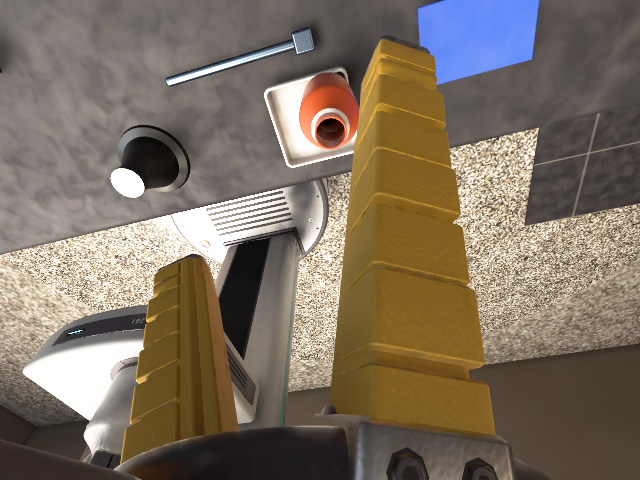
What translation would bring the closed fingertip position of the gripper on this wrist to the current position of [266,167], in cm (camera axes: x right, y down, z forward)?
(-7.6, -9.7, 27.8)

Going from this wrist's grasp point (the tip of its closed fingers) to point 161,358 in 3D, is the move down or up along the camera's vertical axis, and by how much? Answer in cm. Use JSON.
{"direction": "down", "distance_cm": 3.9}

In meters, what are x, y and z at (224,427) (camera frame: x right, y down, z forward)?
(-0.024, 0.048, 0.079)

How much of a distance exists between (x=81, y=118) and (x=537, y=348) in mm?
2436

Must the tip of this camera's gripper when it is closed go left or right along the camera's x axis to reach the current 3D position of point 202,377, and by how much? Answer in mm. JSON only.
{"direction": "left", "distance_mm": 38}

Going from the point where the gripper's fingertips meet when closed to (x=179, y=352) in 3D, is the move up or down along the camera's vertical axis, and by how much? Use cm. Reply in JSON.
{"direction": "down", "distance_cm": 3.7}

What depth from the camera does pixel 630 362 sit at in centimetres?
185.2

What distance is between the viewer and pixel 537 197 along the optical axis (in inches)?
52.36

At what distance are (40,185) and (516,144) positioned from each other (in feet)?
4.66

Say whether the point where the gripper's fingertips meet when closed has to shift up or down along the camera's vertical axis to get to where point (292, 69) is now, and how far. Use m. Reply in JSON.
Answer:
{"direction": "up", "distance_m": 0.192}

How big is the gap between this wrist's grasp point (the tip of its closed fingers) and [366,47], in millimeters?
292

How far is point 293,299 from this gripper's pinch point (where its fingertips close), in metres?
0.81

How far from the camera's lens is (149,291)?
1.66 meters

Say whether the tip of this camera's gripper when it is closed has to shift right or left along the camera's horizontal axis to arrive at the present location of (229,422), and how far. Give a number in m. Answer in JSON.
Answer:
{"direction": "left", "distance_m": 0.028}

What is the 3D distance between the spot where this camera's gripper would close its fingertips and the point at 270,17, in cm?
30.0

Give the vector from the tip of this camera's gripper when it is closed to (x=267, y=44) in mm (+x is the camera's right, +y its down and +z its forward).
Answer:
(-61, -212, 196)

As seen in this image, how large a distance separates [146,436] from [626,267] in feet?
7.16

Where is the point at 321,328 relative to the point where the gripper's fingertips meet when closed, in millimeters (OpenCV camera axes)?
(5, 527, 1698)

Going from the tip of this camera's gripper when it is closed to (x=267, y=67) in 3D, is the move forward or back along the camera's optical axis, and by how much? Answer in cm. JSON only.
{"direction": "forward", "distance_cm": 20.9}

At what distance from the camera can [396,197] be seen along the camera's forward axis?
55 millimetres
